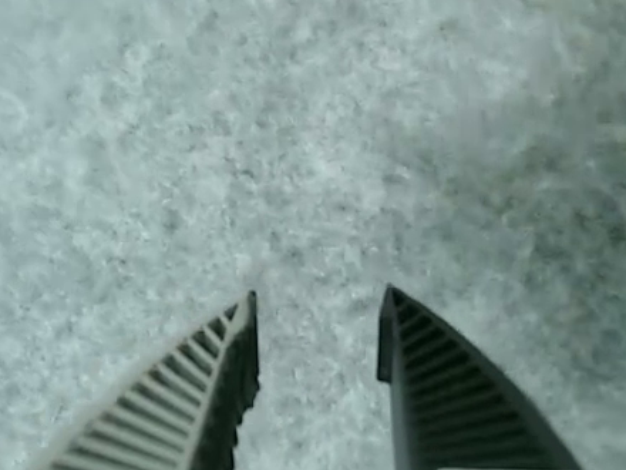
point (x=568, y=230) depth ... 6.5 inches.
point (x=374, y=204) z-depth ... 7.2 inches.
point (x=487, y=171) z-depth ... 6.8 inches.
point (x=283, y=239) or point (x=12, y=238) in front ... Point (x=283, y=239).
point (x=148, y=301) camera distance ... 8.2 inches.
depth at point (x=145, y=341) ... 8.2 inches.
